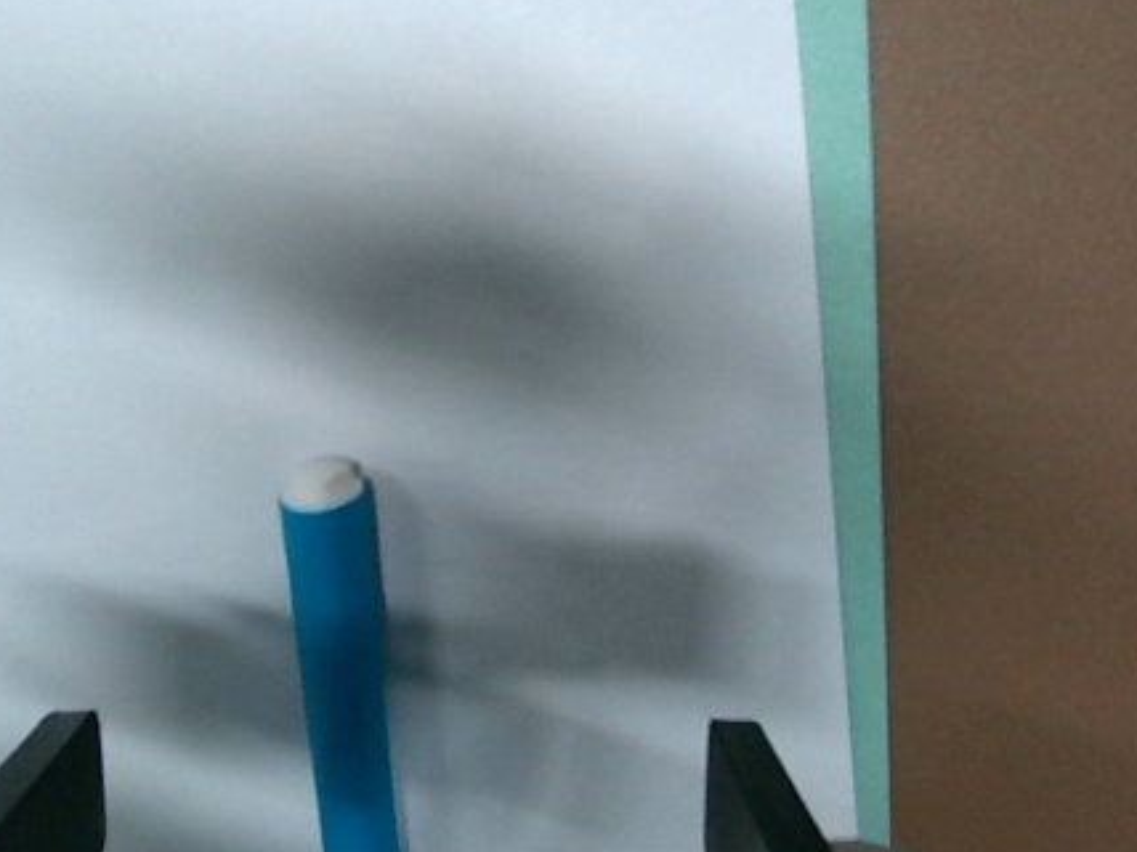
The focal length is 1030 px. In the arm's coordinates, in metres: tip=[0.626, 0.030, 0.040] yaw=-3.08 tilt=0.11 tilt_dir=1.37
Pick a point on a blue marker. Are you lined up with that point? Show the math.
Blue marker: pixel (346, 707)
Where the gripper would land: (431, 626)
Error right in the image ≈ -0.015 m
Error up in the image ≈ -0.011 m
Image right, in the arm's axes = (cos(yaw), sin(yaw)) = (cos(-3.08), sin(-3.08)) = (-0.998, -0.062)
Image up, in the arm's axes = (-sin(yaw), cos(yaw)) = (0.062, -0.998)
Move = error right × image right + error up × image up = -0.015 × (-0.998, -0.062) + (-0.011) × (0.062, -0.998) = (0.014, 0.012) m
New position = tip + move = (0.626, 0.030) + (0.014, 0.012) = (0.640, 0.042) m
Length of the move = √(0.014² + 0.012²) = 0.018 m
Lined up (within 0.02 m)? 0.018 < 0.02, so yes
